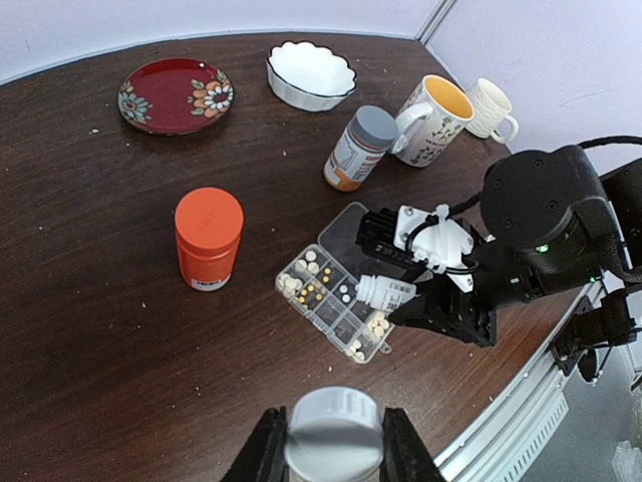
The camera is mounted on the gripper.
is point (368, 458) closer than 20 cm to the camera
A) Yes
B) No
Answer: A
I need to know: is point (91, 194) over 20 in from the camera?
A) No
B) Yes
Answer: A
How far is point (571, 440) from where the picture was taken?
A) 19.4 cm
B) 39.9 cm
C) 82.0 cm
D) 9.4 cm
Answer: B
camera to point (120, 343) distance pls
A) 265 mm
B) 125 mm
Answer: A
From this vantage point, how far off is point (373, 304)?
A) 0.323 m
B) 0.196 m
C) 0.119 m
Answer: A
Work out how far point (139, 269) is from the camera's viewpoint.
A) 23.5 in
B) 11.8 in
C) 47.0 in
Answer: B
